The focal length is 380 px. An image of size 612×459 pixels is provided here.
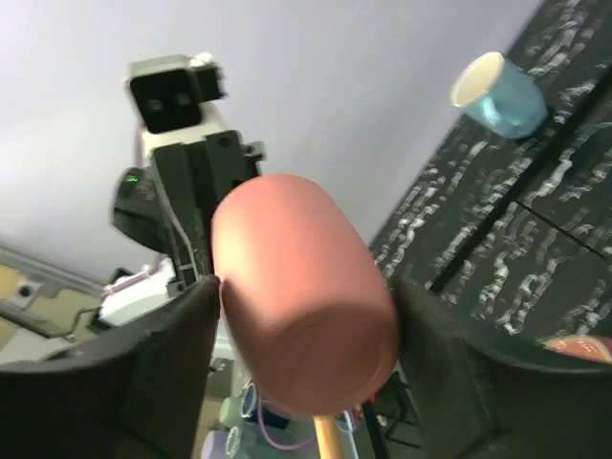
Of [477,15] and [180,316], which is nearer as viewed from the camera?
[180,316]

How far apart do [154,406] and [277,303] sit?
43 millimetres

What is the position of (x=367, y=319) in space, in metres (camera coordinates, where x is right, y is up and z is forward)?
(0.017, -0.026, 0.113)

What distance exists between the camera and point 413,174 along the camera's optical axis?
76.4 cm

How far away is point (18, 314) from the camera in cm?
68.5

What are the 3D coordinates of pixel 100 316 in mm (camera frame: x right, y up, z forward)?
(-274, -109, 486)

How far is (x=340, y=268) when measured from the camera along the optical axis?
12.0cm

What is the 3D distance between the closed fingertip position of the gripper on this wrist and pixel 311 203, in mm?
32

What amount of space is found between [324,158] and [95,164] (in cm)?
43.8

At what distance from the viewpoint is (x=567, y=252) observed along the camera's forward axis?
406 mm

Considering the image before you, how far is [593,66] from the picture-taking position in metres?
0.48

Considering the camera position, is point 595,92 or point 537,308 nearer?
point 537,308

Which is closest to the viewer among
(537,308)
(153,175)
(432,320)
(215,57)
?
(432,320)

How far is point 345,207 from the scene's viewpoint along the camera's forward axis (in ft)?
2.62

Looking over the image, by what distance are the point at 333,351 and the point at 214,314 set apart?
0.137ft

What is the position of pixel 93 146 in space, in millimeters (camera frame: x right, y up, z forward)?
(-400, 160, 685)

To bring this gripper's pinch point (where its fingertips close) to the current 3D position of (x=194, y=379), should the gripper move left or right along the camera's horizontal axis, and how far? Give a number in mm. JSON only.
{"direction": "left", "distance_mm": 31}

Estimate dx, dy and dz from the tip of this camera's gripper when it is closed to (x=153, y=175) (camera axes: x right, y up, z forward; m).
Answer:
(-0.096, 0.056, 0.083)

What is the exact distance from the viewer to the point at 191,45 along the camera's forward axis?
0.64 metres

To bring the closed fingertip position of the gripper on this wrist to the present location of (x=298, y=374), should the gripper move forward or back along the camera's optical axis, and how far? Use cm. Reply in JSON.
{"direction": "back", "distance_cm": 3.2}

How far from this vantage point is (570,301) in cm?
38.1

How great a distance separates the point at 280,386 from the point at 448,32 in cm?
74.0

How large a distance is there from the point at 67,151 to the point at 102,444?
2.512 feet

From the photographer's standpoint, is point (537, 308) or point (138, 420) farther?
point (537, 308)

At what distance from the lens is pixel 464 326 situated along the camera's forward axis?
9.1 cm

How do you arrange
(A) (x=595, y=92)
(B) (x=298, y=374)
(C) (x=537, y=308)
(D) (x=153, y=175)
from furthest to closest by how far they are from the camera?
1. (A) (x=595, y=92)
2. (C) (x=537, y=308)
3. (D) (x=153, y=175)
4. (B) (x=298, y=374)

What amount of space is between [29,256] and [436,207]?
31.83 inches
